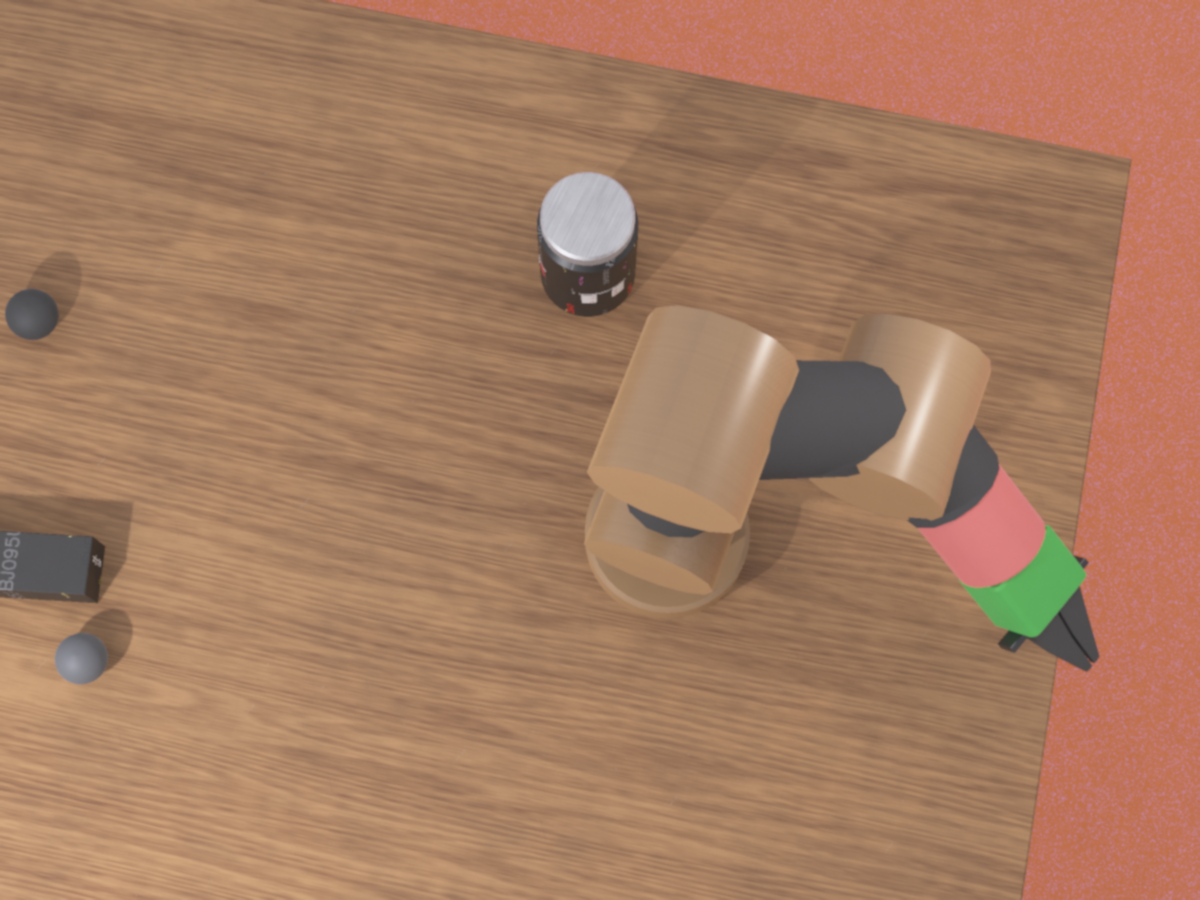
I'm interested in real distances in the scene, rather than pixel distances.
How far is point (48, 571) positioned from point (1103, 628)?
1462 millimetres

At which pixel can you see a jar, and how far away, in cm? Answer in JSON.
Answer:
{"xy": [587, 244], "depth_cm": 140.1}

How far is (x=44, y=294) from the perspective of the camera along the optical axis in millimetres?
1494

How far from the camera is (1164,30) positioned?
8.544 ft

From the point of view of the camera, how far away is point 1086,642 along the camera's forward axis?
133.3 centimetres

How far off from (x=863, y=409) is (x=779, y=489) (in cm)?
32.7

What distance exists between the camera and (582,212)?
4.620ft

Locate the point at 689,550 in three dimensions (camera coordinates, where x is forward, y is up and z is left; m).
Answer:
(1.289, -0.072, -0.064)

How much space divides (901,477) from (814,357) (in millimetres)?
351

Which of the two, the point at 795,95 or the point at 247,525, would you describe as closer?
the point at 247,525

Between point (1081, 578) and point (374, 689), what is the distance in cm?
55.5

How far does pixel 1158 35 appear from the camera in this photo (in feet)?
8.537

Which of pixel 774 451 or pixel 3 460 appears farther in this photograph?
pixel 3 460

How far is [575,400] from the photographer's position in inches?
59.30

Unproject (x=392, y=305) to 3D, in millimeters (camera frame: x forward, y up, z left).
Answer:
(1527, 122, 176)

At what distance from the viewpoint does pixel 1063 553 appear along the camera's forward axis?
128.6cm

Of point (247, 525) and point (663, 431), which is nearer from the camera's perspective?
point (663, 431)

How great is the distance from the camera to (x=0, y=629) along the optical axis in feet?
4.771
